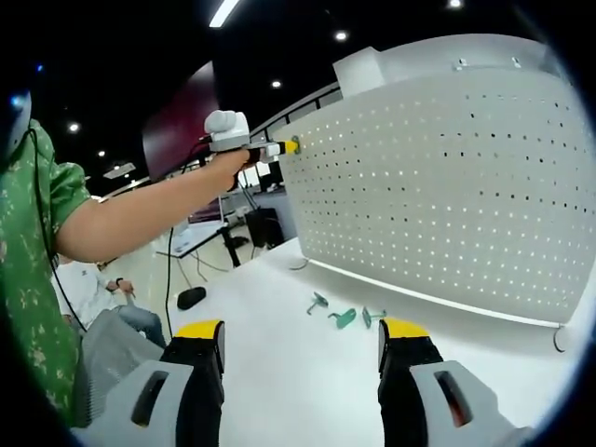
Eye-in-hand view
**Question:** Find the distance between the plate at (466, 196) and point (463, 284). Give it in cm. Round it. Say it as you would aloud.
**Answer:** Fifteen centimetres

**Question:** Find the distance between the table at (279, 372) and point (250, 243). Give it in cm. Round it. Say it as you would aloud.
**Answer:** Three hundred twelve centimetres

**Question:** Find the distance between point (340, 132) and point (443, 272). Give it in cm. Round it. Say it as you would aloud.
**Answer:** Thirty-one centimetres

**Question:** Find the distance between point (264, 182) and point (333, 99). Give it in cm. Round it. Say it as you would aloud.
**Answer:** Two hundred twenty centimetres

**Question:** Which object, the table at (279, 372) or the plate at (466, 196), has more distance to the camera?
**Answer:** The table

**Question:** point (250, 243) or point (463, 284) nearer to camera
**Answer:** Point (463, 284)

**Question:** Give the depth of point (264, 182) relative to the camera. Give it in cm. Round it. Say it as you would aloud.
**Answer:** Two hundred ninety-two centimetres

